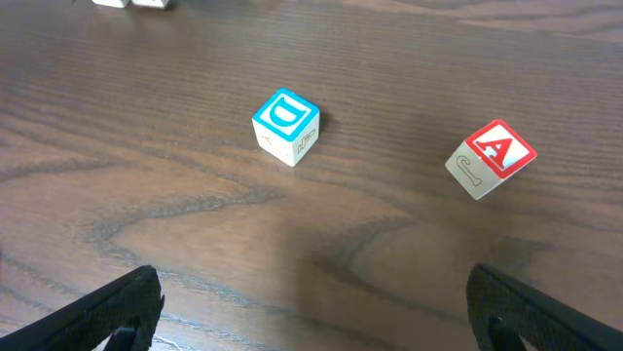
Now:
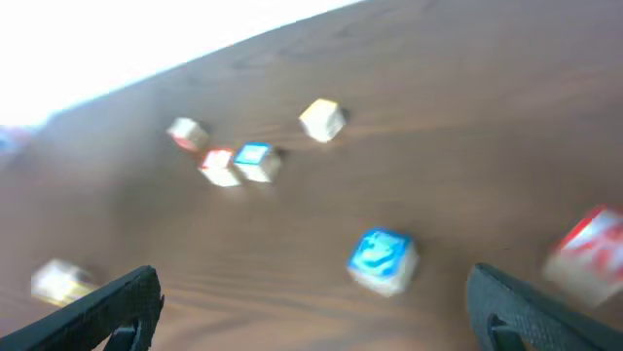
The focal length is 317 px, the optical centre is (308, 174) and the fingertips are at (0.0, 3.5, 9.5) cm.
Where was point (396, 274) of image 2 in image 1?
[298, 141]
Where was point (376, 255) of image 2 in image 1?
[284, 116]
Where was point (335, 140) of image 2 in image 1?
out of view
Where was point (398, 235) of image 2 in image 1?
[307, 103]
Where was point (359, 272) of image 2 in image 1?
[265, 127]
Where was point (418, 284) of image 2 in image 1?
[314, 157]
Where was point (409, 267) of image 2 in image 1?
[309, 140]
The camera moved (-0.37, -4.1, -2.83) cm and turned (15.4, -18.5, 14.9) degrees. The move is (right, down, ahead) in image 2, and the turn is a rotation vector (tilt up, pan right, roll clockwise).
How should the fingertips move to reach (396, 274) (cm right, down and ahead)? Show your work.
Same point in image 1: (298, 141)
Lens distortion: small
Without the rotation = (298, 141) rotated by (-15.4, 18.5, -14.9) degrees = (406, 217)
Parallax in y = 217 - 274 = -57 px
Pixels from centre = 217 - 174 = 43 px
Depth = (focal length * move down - pixels from centre * move ahead) / parallax = (317 * (-4.1) - 43 * (-2.83)) / (-57) = (-1299.7 - (-121.69)) / (-57) = -1178.01 / (-57) = 20.7 cm
Right of the camera = (x - centre x) * depth / focal length = (396 - 308) * 20.7 / 317 = 5.7 cm
Down from the camera = (y - centre y) * depth / focal length = (274 - 174) * 20.7 / 317 = 6.5 cm
From the fingertips = (right, down, depth) - fingertips = (5.7, 6.5, 20.7) - (0.0, 3.5, 9.5) = (5.7, 3.0, 11.2) cm
Would the fingertips close on that exact spot? no
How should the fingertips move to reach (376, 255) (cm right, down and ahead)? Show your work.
Same point in image 1: (284, 116)
Lens distortion: small
Without the rotation = (284, 116) rotated by (-15.4, 18.5, -14.9) degrees = (384, 196)
Parallax in y = 196 - 255 = -59 px
Pixels from centre = 196 - 174 = 22 px
Depth = (focal length * move down - pixels from centre * move ahead) / parallax = (317 * (-4.1) - 22 * (-2.83)) / (-59) = (-1299.7 - (-62.26)) / (-59) = -1237.44 / (-59) = 21.0 cm
Right of the camera = (x - centre x) * depth / focal length = (376 - 308) * 21.0 / 317 = 4.5 cm
Down from the camera = (y - centre y) * depth / focal length = (255 - 174) * 21.0 / 317 = 5.4 cm
From the fingertips = (right, down, depth) - fingertips = (4.5, 5.4, 21.0) - (0.0, 3.5, 9.5) = (4.5, 1.9, 11.5) cm
Would the fingertips close on that exact spot? no
